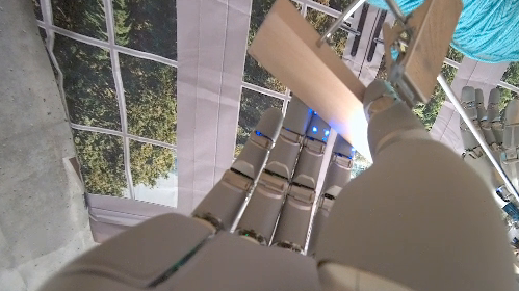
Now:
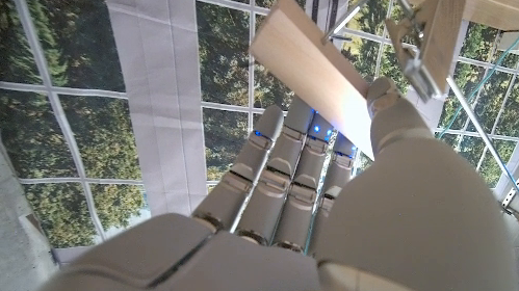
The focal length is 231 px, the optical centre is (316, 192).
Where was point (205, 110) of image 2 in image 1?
[244, 90]
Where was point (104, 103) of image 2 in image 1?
[156, 67]
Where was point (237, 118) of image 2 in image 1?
[272, 104]
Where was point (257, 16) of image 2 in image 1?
[308, 9]
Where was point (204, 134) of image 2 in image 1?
[239, 113]
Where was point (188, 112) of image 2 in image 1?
[228, 89]
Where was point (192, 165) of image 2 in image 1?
[223, 140]
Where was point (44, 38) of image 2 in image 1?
[116, 0]
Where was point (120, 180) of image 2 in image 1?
[156, 141]
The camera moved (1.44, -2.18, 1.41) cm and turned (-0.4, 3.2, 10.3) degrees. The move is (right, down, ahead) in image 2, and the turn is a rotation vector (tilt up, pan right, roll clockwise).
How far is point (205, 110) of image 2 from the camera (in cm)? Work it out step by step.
In image 1: (244, 90)
Lens distortion: small, but non-square pixels can throw off triangulation
Depth ≈ 57.1 cm
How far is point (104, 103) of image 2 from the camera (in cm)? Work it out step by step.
In image 1: (156, 67)
Lens distortion: small, but non-square pixels can throw off triangulation
Depth ≈ 51.3 cm
